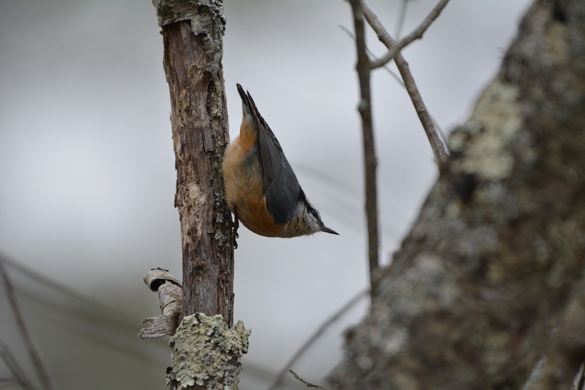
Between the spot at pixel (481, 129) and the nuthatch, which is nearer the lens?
The spot at pixel (481, 129).
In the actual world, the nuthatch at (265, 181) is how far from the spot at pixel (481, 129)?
24.7 cm.
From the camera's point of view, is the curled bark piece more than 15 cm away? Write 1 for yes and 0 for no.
1
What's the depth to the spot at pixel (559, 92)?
21.7 cm.
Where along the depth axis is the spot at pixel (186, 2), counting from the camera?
37.2 cm.
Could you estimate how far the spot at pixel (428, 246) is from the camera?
22.4 cm.
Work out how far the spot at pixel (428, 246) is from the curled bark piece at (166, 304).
16.2 cm.
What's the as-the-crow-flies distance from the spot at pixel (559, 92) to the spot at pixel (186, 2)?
21.1 cm.
